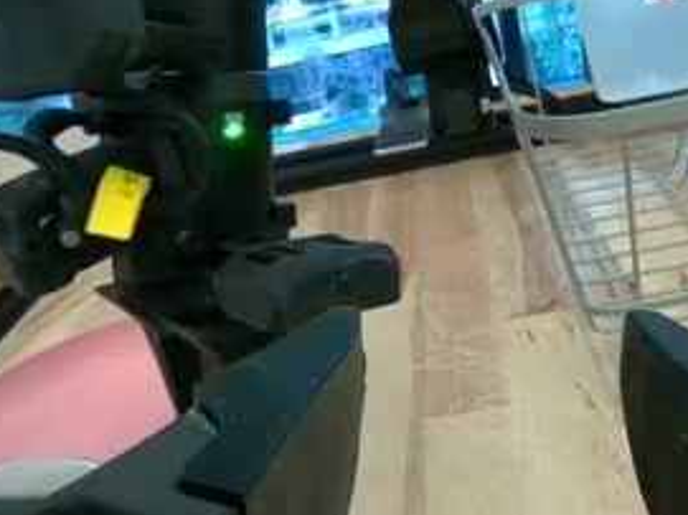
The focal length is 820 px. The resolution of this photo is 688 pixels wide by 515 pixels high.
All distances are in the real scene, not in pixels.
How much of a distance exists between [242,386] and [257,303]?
0.666ft

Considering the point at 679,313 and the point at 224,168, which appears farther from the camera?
the point at 679,313

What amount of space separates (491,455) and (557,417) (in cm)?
3.9

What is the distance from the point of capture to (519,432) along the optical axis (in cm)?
39.5

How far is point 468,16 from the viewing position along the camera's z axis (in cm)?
70.0

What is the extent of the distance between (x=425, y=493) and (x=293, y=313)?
14.5cm

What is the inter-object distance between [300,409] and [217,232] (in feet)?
0.78

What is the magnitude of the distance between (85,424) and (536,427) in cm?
25.2

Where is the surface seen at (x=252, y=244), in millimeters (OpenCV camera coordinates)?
(-34, -5, 314)

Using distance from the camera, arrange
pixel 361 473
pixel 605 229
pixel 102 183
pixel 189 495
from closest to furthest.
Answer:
pixel 189 495 < pixel 102 183 < pixel 361 473 < pixel 605 229

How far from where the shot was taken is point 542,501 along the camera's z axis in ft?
1.15

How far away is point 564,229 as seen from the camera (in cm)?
58.8

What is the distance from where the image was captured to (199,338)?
1.006ft

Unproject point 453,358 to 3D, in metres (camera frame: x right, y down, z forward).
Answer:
(0.063, 0.058, 0.470)

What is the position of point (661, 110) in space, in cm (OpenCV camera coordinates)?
(12.7, -5.9, 31.7)

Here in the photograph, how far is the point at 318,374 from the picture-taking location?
0.09m

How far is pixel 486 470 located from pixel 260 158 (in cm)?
17.8

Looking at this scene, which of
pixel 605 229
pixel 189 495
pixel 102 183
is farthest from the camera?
pixel 605 229

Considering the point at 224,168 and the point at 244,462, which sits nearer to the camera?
the point at 244,462

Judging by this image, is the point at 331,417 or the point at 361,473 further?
the point at 361,473

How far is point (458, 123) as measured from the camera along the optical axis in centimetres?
78.7

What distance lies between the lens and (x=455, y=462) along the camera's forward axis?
15.30 inches

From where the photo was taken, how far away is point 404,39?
27.58 inches
